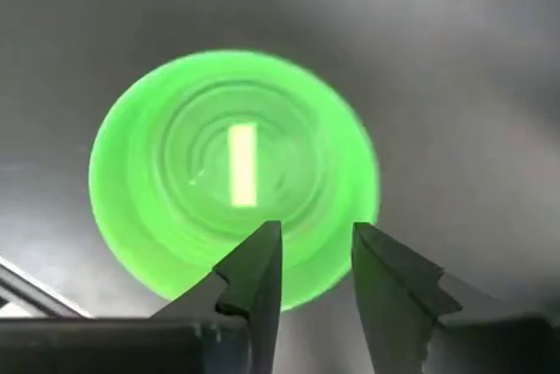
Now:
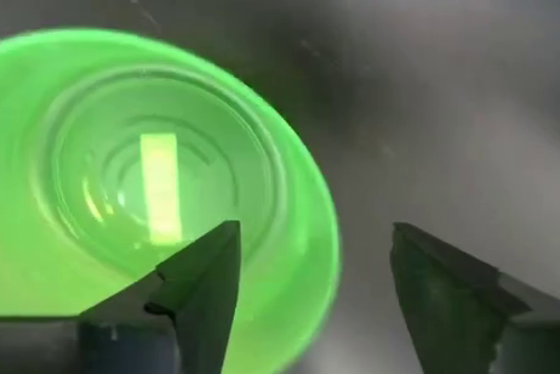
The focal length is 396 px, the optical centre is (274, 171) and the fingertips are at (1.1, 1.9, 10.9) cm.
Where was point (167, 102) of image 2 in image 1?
[246, 101]
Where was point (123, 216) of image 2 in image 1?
[214, 190]
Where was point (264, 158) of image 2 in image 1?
[317, 146]
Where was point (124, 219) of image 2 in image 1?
[215, 192]
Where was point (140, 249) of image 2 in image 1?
[226, 213]
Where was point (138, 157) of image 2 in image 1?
[225, 142]
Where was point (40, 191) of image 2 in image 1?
[158, 172]
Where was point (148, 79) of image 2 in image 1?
[233, 82]
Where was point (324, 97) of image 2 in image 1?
[352, 94]
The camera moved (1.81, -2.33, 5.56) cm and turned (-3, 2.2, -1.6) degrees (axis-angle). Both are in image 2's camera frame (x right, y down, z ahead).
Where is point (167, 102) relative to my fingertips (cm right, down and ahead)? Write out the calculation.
Match in image 1: (246, 101)
Lens distortion: small
Without the rotation = (246, 101) rotated by (3, -2.2, 1.6) degrees = (233, 78)
Disparity in x = 233 - 167 = 66 px
Pixels from centre = 233 - 274 = -41 px
Depth = (focal length * move right - pixels from centre * move ahead) / disparity = (396 * 1.81 - (-41) * 5.56) / 66 = (716.76 - (-227.96)) / 66 = 944.72 / 66 = 14.3 cm
Right of the camera = (x - centre x) * depth / focal length = (167 - 274) * 14.3 / 396 = -3.9 cm
Down from the camera = (y - centre y) * depth / focal length = (102 - 171) * 14.3 / 396 = -2.5 cm
From the fingertips = (right, down, depth) - fingertips = (-3.9, -2.5, 14.3) - (1.1, 1.9, 10.9) = (-5.0, -4.4, 3.4) cm
Between the fingers? no
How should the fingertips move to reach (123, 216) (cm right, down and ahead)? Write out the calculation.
Match in image 1: (214, 190)
Lens distortion: small
Without the rotation = (214, 190) rotated by (3, -2.2, 1.6) degrees = (198, 167)
Disparity in x = 198 - 123 = 75 px
Pixels from centre = 198 - 274 = -76 px
Depth = (focal length * move right - pixels from centre * move ahead) / disparity = (396 * 1.81 - (-76) * 5.56) / 75 = (716.76 - (-422.56)) / 75 = 1139.32 / 75 = 15.2 cm
Right of the camera = (x - centre x) * depth / focal length = (123 - 274) * 15.2 / 396 = -5.8 cm
Down from the camera = (y - centre y) * depth / focal length = (216 - 171) * 15.2 / 396 = 1.7 cm
From the fingertips = (right, down, depth) - fingertips = (-5.8, 1.7, 15.2) - (1.1, 1.9, 10.9) = (-6.9, -0.2, 4.3) cm
Between the fingers? no
